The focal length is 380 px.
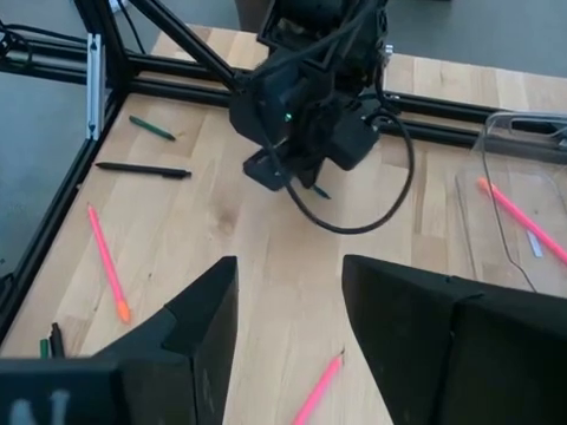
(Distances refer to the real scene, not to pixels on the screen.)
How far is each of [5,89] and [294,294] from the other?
1.960 metres

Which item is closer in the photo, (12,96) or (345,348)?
(345,348)

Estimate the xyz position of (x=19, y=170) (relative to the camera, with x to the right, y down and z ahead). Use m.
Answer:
(-1.100, -0.174, 1.499)

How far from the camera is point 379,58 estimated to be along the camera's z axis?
0.482 m

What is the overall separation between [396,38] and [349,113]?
193.1 cm

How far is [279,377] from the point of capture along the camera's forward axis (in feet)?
1.428

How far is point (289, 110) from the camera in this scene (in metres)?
0.354

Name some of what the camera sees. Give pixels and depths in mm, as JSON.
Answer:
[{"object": "table", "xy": [284, 254], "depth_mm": 507}]

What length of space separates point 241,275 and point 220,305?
423mm

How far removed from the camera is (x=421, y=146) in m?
0.608

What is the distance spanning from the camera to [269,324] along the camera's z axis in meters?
0.463

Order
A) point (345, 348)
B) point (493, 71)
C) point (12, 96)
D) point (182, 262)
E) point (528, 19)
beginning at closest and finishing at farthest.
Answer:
point (345, 348), point (182, 262), point (493, 71), point (12, 96), point (528, 19)

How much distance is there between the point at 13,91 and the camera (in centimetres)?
171.3

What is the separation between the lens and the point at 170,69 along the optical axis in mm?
632

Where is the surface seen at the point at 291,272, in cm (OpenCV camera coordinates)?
(0.9, 7.7, 49.6)

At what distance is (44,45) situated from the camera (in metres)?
0.635

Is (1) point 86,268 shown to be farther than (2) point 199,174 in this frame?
No

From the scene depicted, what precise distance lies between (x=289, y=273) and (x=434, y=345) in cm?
43.3
